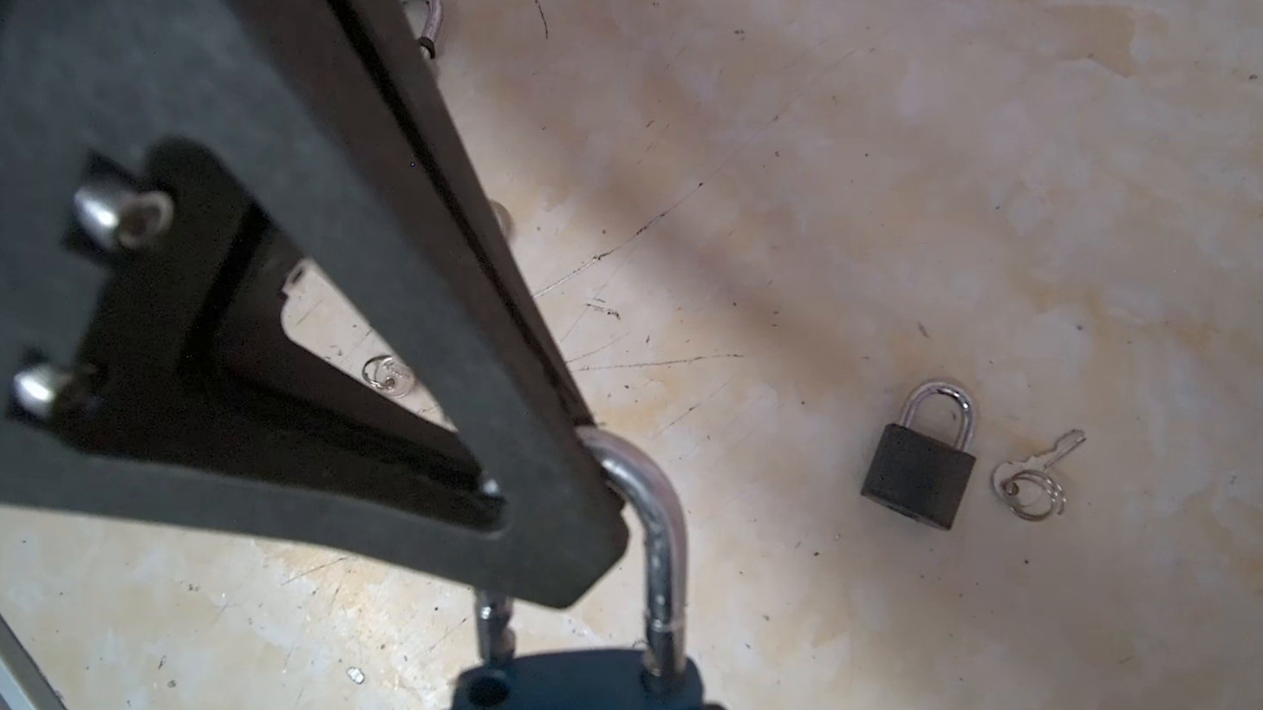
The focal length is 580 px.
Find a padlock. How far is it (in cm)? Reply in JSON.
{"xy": [921, 469], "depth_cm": 21.8}
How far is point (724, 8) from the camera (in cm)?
26.7
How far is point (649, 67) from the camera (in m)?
0.27
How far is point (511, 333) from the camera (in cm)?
6.7
